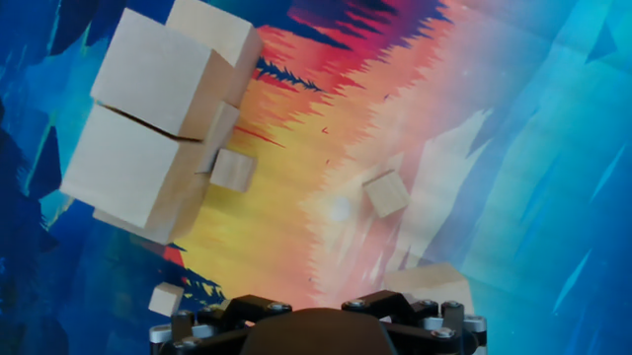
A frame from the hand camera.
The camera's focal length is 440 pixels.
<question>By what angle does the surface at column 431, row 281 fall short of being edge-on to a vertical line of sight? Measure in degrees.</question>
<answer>1</answer>
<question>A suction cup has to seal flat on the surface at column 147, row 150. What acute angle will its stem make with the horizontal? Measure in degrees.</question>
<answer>89</answer>
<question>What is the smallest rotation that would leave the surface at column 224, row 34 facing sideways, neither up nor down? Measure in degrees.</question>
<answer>89</answer>
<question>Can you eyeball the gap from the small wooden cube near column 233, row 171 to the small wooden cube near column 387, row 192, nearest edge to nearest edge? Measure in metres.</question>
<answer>0.093</answer>
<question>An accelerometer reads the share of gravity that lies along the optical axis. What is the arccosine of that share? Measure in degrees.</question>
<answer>4</answer>
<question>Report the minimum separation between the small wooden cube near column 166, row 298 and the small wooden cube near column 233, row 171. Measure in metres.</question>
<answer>0.102</answer>
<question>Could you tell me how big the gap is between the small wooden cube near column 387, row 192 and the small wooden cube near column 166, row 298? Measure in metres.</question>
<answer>0.185</answer>
